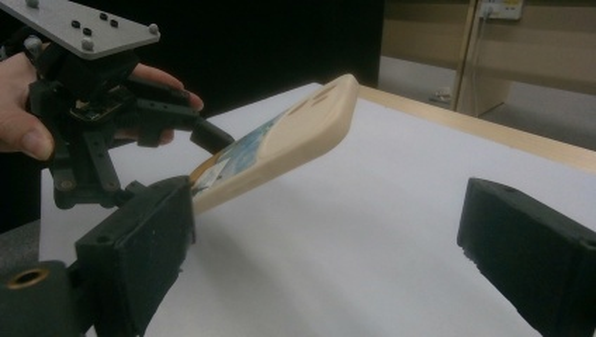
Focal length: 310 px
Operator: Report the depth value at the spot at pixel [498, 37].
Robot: roughly 142.6cm
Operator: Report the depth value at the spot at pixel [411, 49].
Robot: roughly 181.3cm
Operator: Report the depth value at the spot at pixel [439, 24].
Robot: roughly 161.6cm
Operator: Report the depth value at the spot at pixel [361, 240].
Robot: roughly 27.7cm
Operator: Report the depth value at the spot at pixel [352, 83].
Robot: roughly 17.8cm
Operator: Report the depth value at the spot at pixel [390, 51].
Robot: roughly 193.6cm
